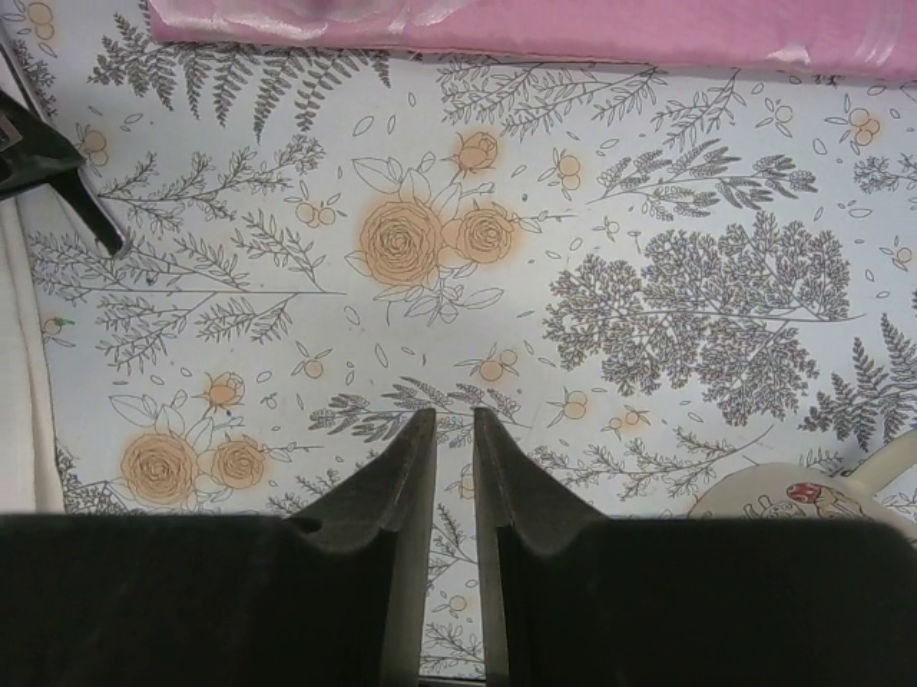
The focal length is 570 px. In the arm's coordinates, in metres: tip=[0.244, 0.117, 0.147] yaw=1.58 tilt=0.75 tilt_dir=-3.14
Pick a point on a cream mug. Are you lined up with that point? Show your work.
Cream mug: pixel (775, 490)
Going straight down, the gripper lands at: (457, 355)
Error right in the picture: about 0.151 m
Error up in the picture: about -0.061 m
Picture right, in the arm's axes = (cos(yaw), sin(yaw)) = (cos(1.58), sin(1.58)) = (-0.009, 1.000)
Picture up, in the arm's axes = (-sin(yaw), cos(yaw)) = (-1.000, -0.009)
Move = error right * picture right + error up * picture up = 0.151 * (-0.009, 1.000) + (-0.061) * (-1.000, -0.009) = (0.060, 0.152) m
Target = tip + move = (0.244, 0.117) + (0.060, 0.152) = (0.304, 0.269) m
Distance to move = sqrt(0.060^2 + 0.152^2) = 0.163 m
Lined up (within 0.02 m)? 0.163 >= 0.02, so no
